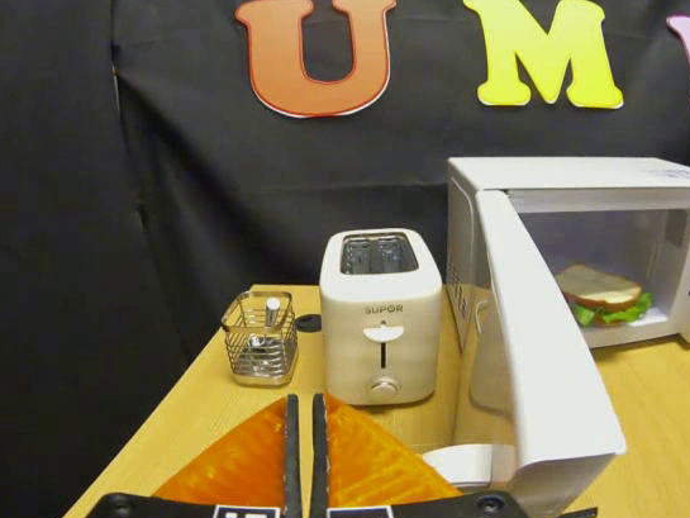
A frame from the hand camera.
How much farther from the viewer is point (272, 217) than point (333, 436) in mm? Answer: 635 mm
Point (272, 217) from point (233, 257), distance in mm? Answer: 131 mm
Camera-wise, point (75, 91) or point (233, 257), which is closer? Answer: point (75, 91)
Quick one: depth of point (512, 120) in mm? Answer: 700 mm
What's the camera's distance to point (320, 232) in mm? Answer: 761 mm
